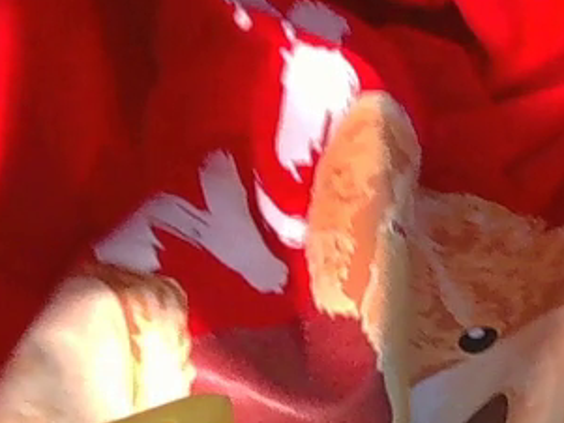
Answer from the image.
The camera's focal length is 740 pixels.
what is distance of the spot at (x=370, y=53) to the camera
A rough figure will do. Reply in plain English. The estimated depth of the spot at (x=370, y=53) from the camera is 16 cm.
Find the distance between the spot at (x=334, y=38) and the camera. A rough figure will do. Reply in plain English. The camera sees the spot at (x=334, y=38) at a depth of 16 cm.
Find the distance between the spot at (x=205, y=422) and the camera. A rough figure will do. Reply in plain English. Measured from the camera, the spot at (x=205, y=422) is 9 cm away.
Is the separation between the spot at (x=478, y=12) and the camera under 30 cm? yes
